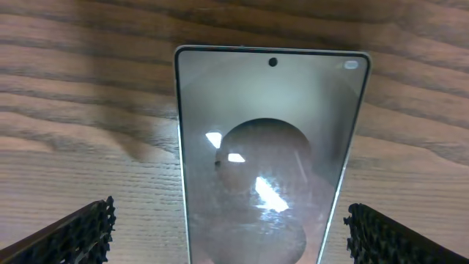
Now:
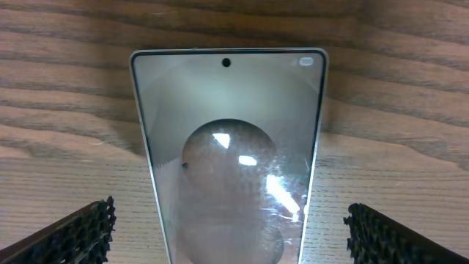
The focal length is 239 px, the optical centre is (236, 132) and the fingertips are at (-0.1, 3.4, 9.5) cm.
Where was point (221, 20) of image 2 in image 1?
[268, 19]
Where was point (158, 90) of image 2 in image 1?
[200, 86]
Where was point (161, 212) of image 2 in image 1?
[187, 210]
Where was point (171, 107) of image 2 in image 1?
[211, 104]
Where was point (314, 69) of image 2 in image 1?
[358, 72]
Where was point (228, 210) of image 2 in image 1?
[256, 209]
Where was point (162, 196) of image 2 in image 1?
[190, 193]
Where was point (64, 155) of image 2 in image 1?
[89, 150]
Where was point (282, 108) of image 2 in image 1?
[321, 109]
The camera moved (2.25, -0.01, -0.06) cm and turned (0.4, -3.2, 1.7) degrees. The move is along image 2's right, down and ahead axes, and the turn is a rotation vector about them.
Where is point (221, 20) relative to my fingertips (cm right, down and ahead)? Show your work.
Same point in image 1: (268, 19)
Lens distortion: small
Without the rotation = (268, 19) rotated by (-0.4, 3.2, -1.7) degrees = (278, 19)
Shift in x = 278 - 221 = 57 px
Pixels from centre = 278 - 236 = 42 px
Depth = (focal length * move right - pixels from centre * move ahead) / shift = (239 * 2.25 - 42 * (-0.06)) / 57 = (537.75 - (-2.52)) / 57 = 540.27 / 57 = 9.5 cm
Right of the camera = (x - centre x) * depth / focal length = (221 - 236) * 9.5 / 239 = -0.6 cm
Down from the camera = (y - centre y) * depth / focal length = (20 - 132) * 9.5 / 239 = -4.5 cm
From the fingertips = (right, down, depth) - fingertips = (-0.6, -4.5, 9.5) - (-0.1, 3.4, 9.5) = (-0.5, -7.9, 0.0) cm
Between the fingers? no
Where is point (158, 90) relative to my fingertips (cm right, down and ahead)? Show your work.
Same point in image 1: (200, 86)
Lens distortion: small
Without the rotation = (200, 86) rotated by (-0.4, 3.2, -1.7) degrees = (212, 89)
Shift in x = 212 - 158 = 54 px
Pixels from centre = 212 - 236 = -24 px
Depth = (focal length * move right - pixels from centre * move ahead) / shift = (239 * 2.25 - (-24) * (-0.06)) / 54 = (537.75 - 1.44) / 54 = 536.31 / 54 = 9.9 cm
Right of the camera = (x - centre x) * depth / focal length = (158 - 236) * 9.9 / 239 = -3.2 cm
Down from the camera = (y - centre y) * depth / focal length = (90 - 132) * 9.9 / 239 = -1.7 cm
From the fingertips = (right, down, depth) - fingertips = (-3.2, -1.7, 9.9) - (-0.1, 3.4, 9.5) = (-3.1, -5.1, 0.4) cm
Between the fingers? no
